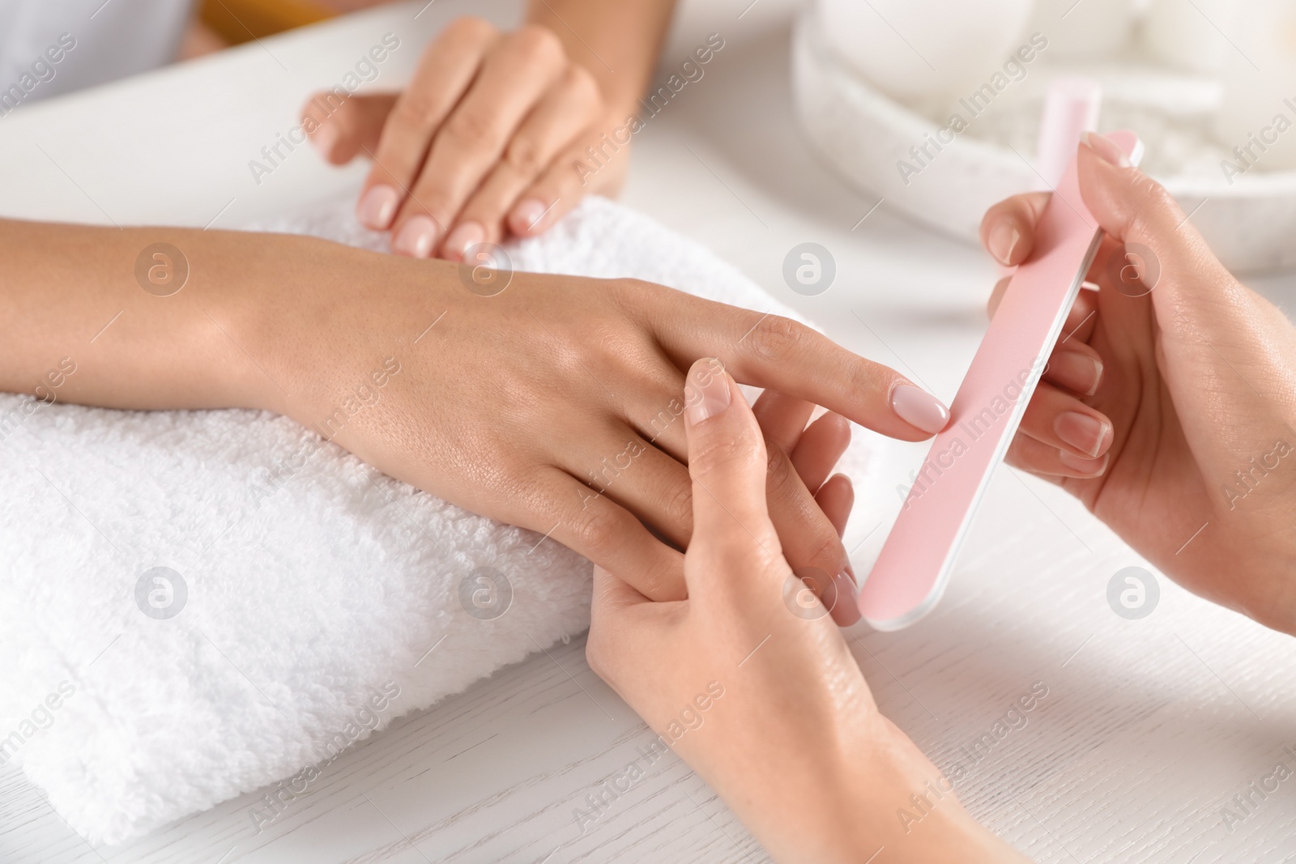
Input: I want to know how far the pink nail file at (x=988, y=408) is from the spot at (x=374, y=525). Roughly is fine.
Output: 17 centimetres
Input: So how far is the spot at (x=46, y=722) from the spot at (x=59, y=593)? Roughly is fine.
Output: 3 centimetres
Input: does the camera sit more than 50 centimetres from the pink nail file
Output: no
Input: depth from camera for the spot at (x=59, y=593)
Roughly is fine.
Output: 36 centimetres
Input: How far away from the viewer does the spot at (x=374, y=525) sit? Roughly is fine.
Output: 39 centimetres
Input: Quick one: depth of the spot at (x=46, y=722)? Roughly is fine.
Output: 35 centimetres
